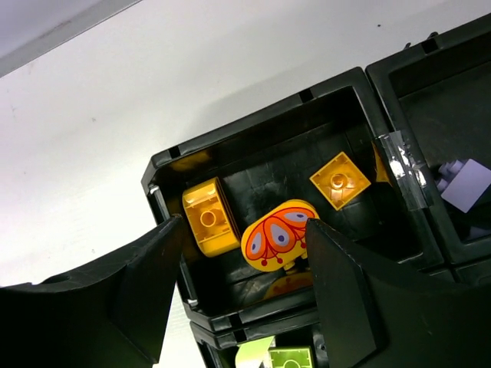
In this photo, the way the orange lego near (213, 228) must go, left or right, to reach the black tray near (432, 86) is right.
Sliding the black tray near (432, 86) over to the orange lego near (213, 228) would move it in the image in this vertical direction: down.
